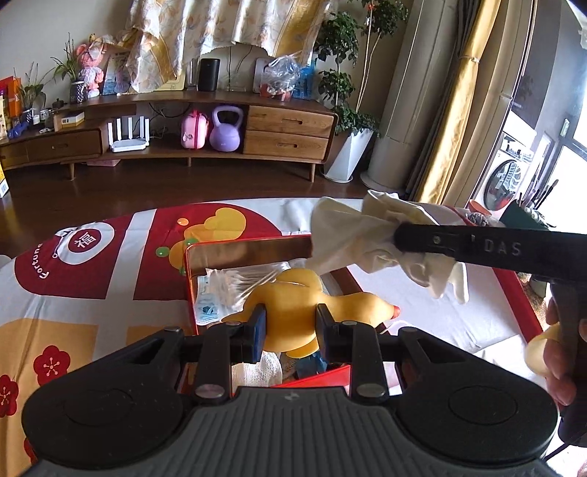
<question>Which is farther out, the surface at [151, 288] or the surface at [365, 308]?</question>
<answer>The surface at [151, 288].</answer>
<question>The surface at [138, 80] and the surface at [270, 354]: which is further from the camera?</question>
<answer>The surface at [138, 80].</answer>
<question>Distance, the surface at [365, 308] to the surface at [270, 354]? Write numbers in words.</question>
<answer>Twelve centimetres.</answer>
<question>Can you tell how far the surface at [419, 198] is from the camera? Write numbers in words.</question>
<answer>One hundred fifty-seven centimetres.</answer>
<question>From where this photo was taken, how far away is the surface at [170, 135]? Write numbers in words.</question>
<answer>One hundred fifty-one centimetres.</answer>
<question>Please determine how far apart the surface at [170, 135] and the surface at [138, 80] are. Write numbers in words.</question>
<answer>Forty-three centimetres.</answer>
